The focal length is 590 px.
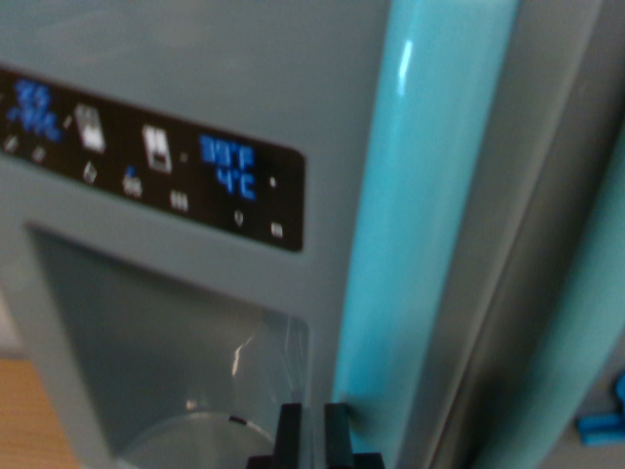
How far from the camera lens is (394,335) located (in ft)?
0.457

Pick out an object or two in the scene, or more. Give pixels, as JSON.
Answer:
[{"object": "long black control panel", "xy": [146, 166]}, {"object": "grey-blue fridge door", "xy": [195, 59]}]

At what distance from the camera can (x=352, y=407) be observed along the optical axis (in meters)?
0.156

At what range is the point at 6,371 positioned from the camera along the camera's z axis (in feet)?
1.768

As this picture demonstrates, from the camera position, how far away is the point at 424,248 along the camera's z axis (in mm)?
127

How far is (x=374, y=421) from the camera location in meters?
0.155

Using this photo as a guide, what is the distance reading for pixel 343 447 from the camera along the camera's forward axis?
0.397 ft

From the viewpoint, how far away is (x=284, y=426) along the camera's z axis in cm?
13.5
